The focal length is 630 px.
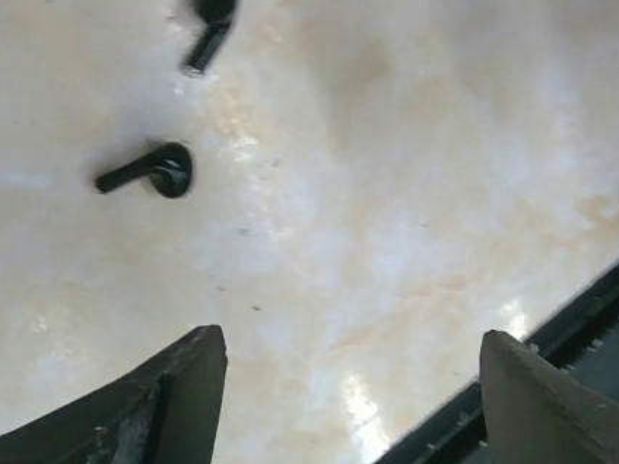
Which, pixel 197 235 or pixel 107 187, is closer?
pixel 107 187

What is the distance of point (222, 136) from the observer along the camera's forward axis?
0.23 metres

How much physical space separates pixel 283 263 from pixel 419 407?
111 mm

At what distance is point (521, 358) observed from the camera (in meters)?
0.12

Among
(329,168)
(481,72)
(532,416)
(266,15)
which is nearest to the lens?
(532,416)

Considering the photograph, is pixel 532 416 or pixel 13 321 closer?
pixel 532 416

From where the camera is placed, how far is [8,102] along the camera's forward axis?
19.2 cm

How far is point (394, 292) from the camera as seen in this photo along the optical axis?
0.28 meters

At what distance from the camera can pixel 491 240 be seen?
304 mm

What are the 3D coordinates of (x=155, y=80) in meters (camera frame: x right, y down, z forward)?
(-0.050, -0.049, 0.212)

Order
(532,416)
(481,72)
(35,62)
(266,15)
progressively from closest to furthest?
(532,416) < (35,62) < (266,15) < (481,72)

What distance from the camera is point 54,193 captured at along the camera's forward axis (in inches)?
7.99

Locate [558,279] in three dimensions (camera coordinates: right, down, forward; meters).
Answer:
(0.136, 0.026, 0.336)

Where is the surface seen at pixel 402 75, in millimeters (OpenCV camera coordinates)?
(38, -64, 260)

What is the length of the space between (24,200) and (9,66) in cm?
3.9

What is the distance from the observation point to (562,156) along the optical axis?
1.042ft

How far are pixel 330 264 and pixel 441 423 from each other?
11.6 cm

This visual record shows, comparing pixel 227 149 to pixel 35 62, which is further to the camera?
pixel 227 149

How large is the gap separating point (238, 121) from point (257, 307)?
0.07m

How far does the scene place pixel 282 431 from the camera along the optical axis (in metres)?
0.26

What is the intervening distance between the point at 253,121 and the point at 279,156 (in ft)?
0.06

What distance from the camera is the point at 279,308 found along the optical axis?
0.25 meters
